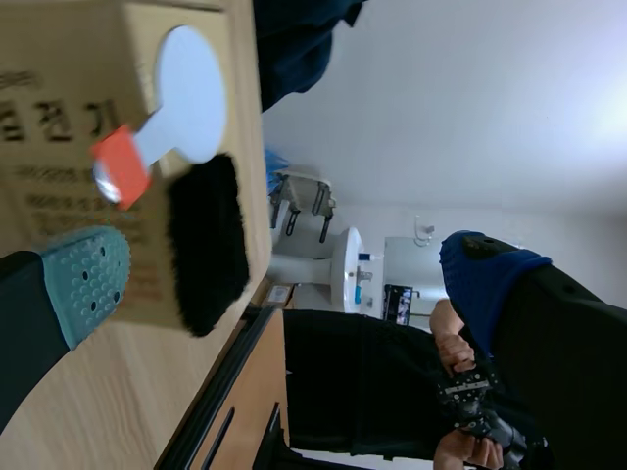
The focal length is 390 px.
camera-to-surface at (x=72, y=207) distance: 20.8 cm
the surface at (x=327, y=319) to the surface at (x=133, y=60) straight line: 101.7 cm
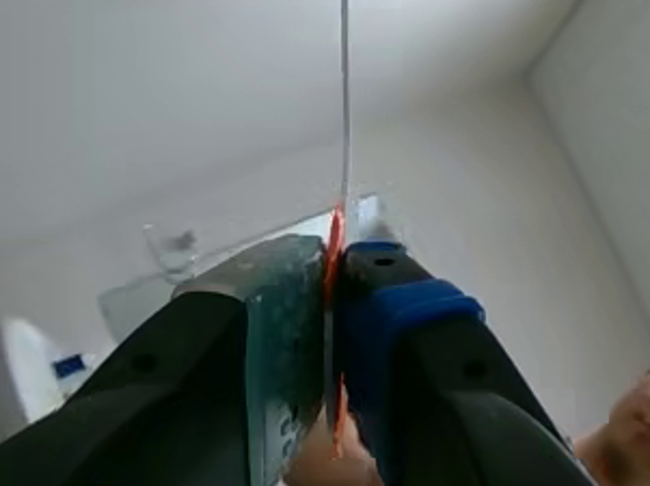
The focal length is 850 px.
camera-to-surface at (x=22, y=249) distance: 247.1 cm
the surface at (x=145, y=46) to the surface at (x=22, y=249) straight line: 100.7 cm
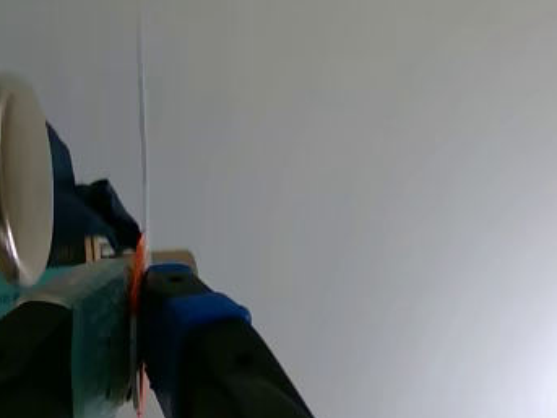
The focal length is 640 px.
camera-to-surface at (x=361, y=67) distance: 96.2 cm
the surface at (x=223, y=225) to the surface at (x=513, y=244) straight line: 54.0 cm
